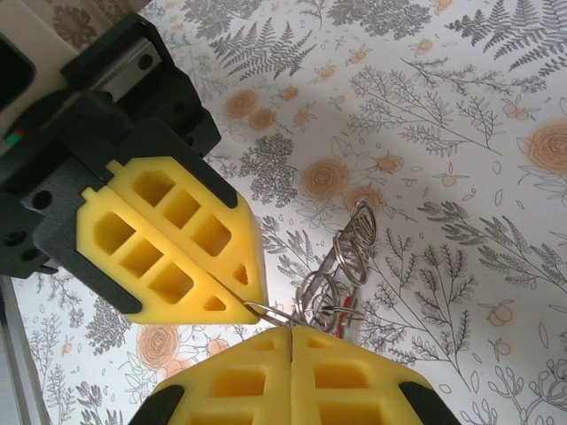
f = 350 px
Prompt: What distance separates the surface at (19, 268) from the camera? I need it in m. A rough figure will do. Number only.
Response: 0.13

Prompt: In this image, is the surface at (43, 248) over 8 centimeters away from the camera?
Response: yes

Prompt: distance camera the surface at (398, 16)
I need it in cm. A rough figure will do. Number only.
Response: 36

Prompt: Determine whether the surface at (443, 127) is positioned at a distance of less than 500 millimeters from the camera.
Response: yes

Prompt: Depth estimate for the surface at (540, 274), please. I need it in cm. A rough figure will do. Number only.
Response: 21

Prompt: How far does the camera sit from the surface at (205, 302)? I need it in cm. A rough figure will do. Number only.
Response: 11

